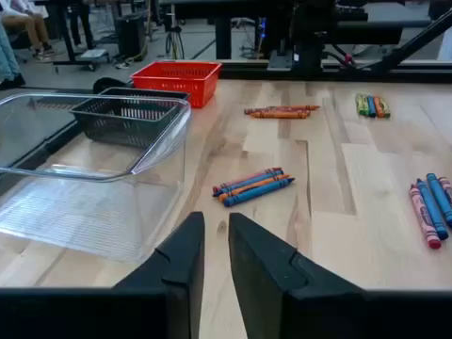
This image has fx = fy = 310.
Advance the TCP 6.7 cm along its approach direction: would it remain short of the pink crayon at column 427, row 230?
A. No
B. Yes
B.
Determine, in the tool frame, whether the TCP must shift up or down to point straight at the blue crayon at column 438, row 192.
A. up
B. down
B.
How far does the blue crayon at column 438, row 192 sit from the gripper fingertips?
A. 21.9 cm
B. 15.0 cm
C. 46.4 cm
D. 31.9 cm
D.
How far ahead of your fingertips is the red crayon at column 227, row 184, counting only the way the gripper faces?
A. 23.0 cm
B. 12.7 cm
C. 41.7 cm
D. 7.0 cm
A.
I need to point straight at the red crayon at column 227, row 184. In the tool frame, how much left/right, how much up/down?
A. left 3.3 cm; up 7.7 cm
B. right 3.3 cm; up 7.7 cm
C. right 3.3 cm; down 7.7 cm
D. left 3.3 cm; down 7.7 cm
C.
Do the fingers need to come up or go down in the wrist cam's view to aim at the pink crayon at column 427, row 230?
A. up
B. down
B.
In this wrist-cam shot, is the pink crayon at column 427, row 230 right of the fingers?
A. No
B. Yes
B.
